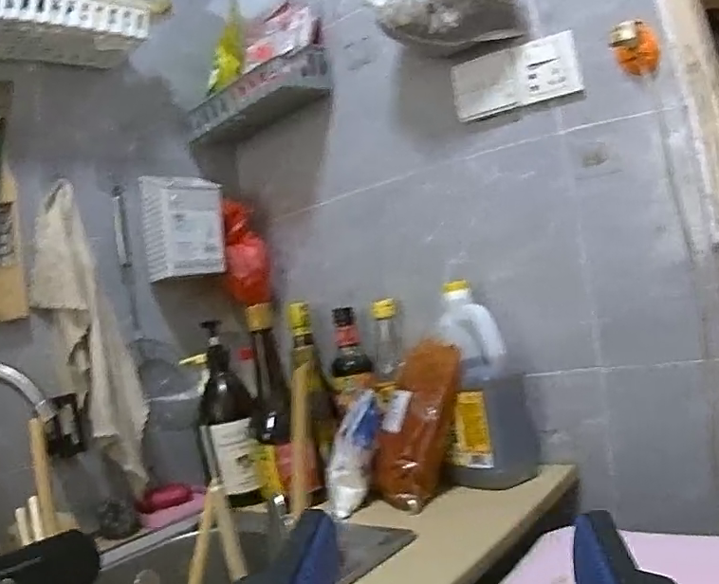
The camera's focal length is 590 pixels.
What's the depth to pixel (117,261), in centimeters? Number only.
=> 82.4
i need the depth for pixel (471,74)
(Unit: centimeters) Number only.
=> 72.8
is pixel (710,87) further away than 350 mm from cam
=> yep
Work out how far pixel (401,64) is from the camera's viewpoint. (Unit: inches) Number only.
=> 31.7
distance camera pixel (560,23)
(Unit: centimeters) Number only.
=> 65.5
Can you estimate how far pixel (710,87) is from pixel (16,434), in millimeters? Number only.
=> 959
